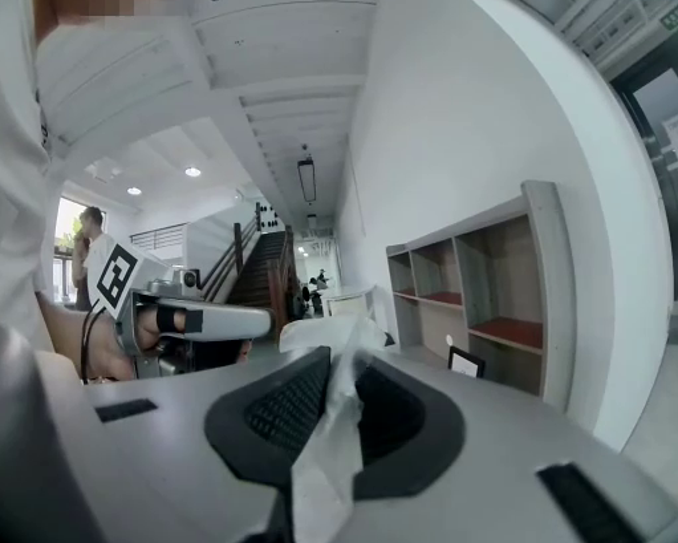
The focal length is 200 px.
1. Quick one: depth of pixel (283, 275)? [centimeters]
Around 351.6 centimeters
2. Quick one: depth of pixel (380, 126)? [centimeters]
Around 119.8 centimeters
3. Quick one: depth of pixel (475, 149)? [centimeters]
Around 48.6 centimeters
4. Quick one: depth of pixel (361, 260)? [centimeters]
Around 254.5 centimeters
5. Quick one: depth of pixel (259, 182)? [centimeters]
Around 279.9 centimeters
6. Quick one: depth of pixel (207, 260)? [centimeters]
Around 350.3 centimeters
